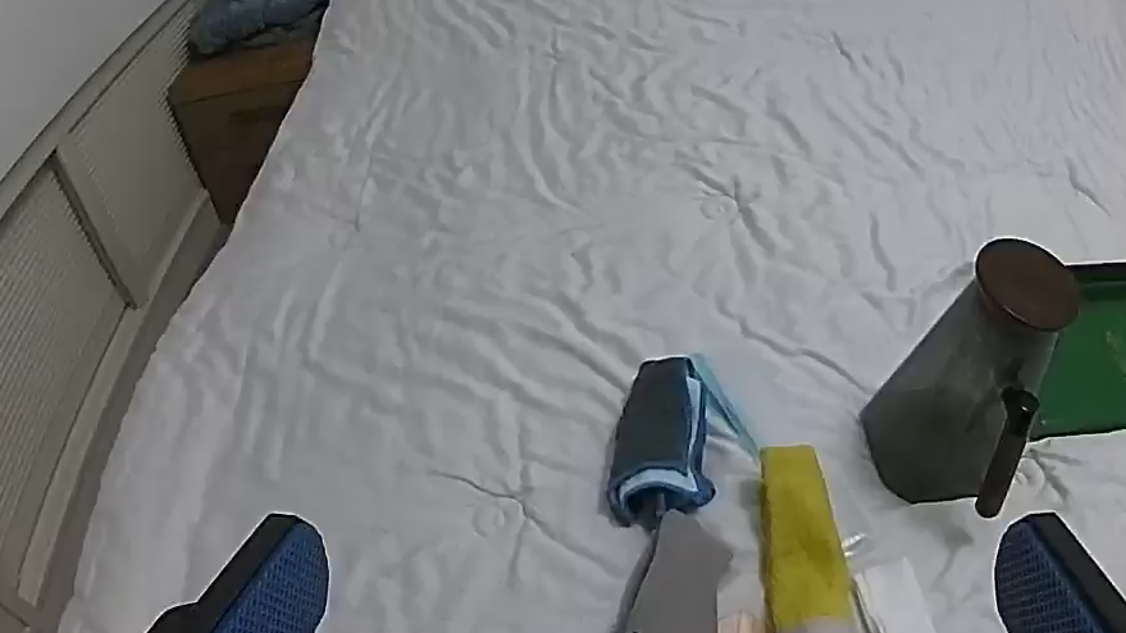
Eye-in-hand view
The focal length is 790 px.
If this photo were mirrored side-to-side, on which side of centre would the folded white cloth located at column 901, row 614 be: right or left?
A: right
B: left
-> B
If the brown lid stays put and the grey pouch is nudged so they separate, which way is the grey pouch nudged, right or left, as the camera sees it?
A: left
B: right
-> A
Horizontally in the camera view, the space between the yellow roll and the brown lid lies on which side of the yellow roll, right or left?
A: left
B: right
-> B
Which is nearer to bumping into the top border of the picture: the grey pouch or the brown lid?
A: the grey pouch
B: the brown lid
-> B
